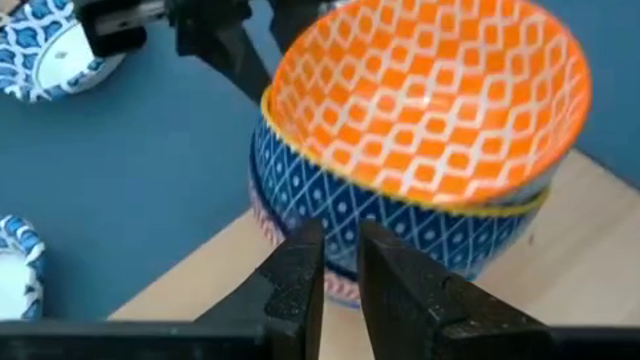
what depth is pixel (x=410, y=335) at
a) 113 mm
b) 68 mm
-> b
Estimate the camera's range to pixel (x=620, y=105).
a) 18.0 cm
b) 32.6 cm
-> b
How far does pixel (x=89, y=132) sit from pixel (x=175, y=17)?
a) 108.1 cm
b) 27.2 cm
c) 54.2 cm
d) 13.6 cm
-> b
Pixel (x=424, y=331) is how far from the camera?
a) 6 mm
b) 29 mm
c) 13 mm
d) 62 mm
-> d
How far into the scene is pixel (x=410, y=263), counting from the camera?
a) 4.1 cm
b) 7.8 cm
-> b
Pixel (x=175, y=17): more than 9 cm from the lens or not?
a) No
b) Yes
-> b
